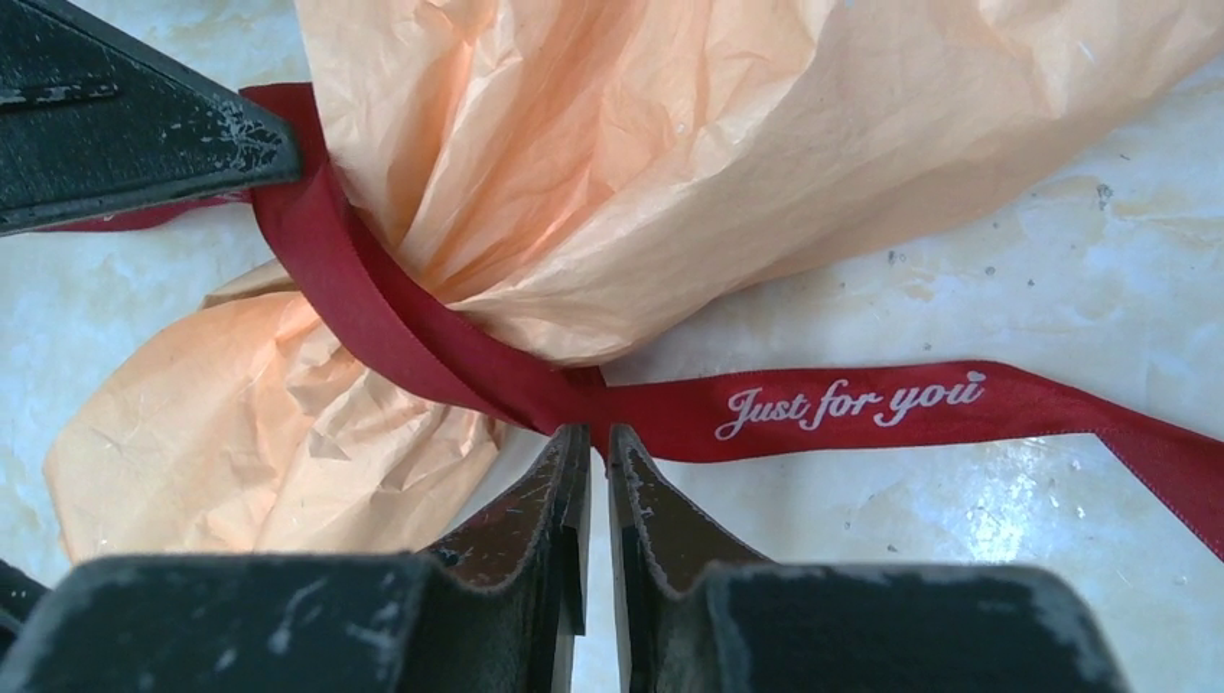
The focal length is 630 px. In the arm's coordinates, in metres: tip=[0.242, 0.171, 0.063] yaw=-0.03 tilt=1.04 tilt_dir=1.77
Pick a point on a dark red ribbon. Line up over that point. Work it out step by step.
Dark red ribbon: at (762, 412)
Going straight down, the gripper lands at: (657, 436)
Offset right in the image: about 0.034 m
Offset up in the image: about 0.007 m
Image right, in the arm's axes = (cos(yaw), sin(yaw)) = (cos(-0.03), sin(-0.03)) = (1.000, -0.030)
Image up, in the arm's axes = (-sin(yaw), cos(yaw)) = (0.030, 1.000)
Move = offset right * image right + offset up * image up = 0.034 * (1.000, -0.030) + 0.007 * (0.030, 1.000) = (0.034, 0.006) m
Goal = tip + move = (0.242, 0.171) + (0.034, 0.006) = (0.276, 0.177) m
Distance to move = sqrt(0.034^2 + 0.006^2) = 0.035 m
Lined up before moving (within 0.02 m)? 0.035 >= 0.02, so no
